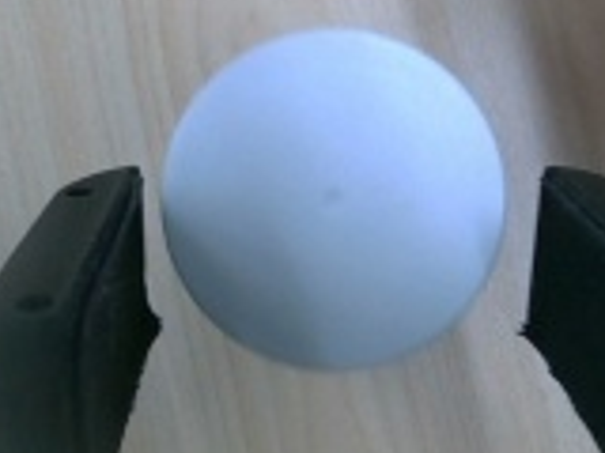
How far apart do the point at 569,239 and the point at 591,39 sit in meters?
0.07

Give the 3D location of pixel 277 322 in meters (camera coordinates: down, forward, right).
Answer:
(0.012, 0.104, -0.003)

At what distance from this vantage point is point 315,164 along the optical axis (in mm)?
84

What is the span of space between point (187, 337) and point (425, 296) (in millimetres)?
76

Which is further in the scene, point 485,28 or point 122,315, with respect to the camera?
point 485,28

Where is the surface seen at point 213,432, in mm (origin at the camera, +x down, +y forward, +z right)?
(38, 154, -17)

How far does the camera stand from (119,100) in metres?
0.15

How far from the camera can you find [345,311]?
9.3 centimetres

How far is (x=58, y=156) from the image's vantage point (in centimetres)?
14.9

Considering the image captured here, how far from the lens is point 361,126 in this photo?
0.08 m

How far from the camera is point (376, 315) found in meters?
0.09

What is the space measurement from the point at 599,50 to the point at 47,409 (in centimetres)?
11.7

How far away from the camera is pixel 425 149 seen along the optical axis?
84 millimetres

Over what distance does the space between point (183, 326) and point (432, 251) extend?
7.8cm

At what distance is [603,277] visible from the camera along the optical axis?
86 millimetres

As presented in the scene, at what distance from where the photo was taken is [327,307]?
9.4 centimetres

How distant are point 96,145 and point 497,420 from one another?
89mm

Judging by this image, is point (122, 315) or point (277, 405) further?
point (277, 405)

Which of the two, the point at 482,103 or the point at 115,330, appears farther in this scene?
the point at 482,103

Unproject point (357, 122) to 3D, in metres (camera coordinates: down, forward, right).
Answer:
(-0.011, 0.084, 0.006)

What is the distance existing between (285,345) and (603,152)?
0.249ft
